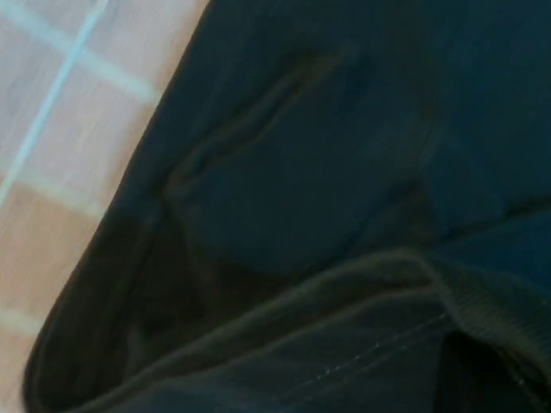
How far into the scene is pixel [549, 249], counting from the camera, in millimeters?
Pixel [549, 249] sits about 286 millimeters away.

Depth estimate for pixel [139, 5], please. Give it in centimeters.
Close to 22 centimeters.

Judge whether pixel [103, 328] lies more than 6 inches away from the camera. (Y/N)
Y

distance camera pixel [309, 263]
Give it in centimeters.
25 centimeters from the camera.

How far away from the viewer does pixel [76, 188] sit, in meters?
Roughly 0.22 meters from the viewpoint.

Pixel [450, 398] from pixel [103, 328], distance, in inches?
Straight line: 5 inches.

